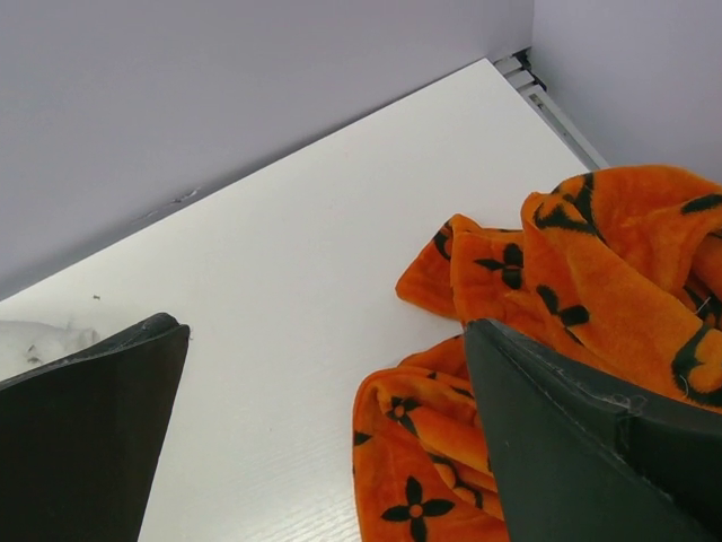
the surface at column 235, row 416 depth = 47.7 centimeters.
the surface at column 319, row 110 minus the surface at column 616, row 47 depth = 11.8 centimeters.
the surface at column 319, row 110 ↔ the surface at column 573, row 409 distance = 56.0 centimeters.
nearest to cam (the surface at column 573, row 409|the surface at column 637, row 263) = The surface at column 573, row 409.
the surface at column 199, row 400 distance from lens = 49.4 centimeters.
